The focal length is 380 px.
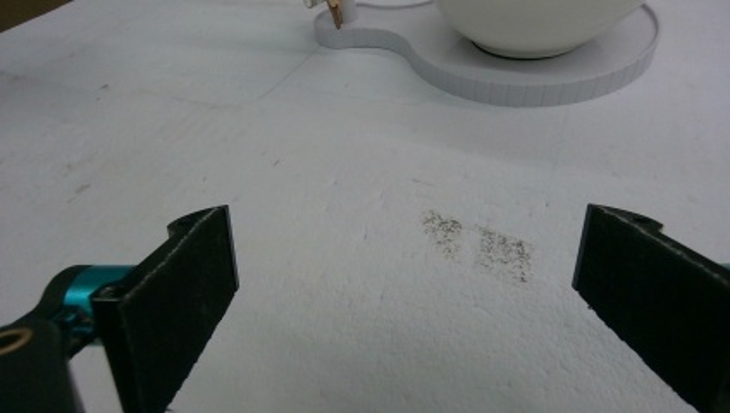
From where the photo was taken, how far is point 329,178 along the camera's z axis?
0.689 ft

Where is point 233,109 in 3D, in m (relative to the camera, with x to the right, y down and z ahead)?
(-0.096, -0.071, 0.273)

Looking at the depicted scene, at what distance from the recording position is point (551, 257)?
6.20 inches

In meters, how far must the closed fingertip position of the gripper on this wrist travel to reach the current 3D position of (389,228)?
0.068

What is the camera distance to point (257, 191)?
0.210 meters

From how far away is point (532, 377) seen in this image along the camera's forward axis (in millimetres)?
128

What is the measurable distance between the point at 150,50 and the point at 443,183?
1.125 feet

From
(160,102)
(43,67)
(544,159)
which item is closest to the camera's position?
(544,159)

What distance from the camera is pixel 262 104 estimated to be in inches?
10.72

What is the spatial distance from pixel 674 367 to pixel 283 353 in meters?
0.121

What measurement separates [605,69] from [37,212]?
35.2 centimetres

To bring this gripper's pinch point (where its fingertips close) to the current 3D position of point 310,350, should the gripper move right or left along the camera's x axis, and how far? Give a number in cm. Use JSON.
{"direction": "left", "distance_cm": 3.0}

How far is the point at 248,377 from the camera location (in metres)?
0.142

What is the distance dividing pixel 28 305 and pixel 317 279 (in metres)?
0.143

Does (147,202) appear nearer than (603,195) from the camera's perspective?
No

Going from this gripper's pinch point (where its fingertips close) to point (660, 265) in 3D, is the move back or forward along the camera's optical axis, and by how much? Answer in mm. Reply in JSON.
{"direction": "back", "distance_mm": 43}

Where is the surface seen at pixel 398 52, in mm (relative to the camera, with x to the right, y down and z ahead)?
(27, -120, 292)

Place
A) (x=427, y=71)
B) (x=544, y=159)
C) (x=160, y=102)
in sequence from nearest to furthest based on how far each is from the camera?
(x=544, y=159), (x=427, y=71), (x=160, y=102)

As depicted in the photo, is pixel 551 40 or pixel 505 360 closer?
pixel 505 360

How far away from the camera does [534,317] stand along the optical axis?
14.2 cm

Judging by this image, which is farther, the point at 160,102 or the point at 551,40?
the point at 160,102

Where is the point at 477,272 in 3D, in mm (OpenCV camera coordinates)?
(48, 28, 158)

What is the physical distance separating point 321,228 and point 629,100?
194 millimetres

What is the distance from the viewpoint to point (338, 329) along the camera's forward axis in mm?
150

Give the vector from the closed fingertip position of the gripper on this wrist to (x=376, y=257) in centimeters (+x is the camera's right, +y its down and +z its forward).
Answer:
(-0.4, 1.7, 5.8)

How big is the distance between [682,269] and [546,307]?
3.32 inches

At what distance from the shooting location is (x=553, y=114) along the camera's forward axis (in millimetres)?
219
